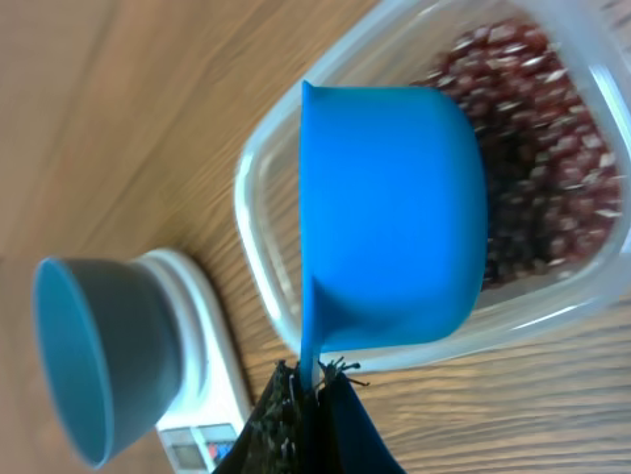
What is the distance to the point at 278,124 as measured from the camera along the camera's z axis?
0.184m

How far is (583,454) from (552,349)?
0.047 meters

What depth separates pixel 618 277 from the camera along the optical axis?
10.5 centimetres

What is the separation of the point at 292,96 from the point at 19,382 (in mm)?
1091

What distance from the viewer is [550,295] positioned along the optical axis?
12.5 centimetres

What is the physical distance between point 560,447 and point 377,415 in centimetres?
10.2

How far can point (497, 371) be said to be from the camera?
204mm

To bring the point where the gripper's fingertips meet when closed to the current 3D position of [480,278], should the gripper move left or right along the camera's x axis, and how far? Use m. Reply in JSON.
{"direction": "right", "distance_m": 0.044}

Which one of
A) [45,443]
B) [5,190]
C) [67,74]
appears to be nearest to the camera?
[67,74]

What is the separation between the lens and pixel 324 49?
253 mm

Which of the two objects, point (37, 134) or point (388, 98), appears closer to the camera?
point (388, 98)

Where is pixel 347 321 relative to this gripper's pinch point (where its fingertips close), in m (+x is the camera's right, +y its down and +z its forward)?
(0.007, -0.013, 0.012)

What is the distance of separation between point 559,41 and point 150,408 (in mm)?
327

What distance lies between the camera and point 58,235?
25.77 inches

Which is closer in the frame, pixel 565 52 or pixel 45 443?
pixel 565 52

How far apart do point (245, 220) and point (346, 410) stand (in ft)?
0.473

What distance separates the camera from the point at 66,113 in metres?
0.569

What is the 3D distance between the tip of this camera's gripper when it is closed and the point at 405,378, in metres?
0.162

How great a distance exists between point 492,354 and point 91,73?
1.690 ft

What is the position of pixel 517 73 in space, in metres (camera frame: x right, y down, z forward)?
(0.068, -0.056, 0.143)

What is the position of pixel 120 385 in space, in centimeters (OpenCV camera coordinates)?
(-13.0, 9.9, 28.5)

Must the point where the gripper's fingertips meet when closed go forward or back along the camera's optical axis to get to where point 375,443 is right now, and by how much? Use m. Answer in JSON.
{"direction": "back", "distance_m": 0.033}

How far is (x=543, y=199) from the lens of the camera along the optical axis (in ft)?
0.465

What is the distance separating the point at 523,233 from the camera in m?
0.148

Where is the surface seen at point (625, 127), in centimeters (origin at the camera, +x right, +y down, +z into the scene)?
(8.3, -2.9, 11.2)

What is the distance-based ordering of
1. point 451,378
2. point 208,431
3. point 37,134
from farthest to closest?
point 37,134, point 208,431, point 451,378

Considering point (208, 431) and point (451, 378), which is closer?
point (451, 378)
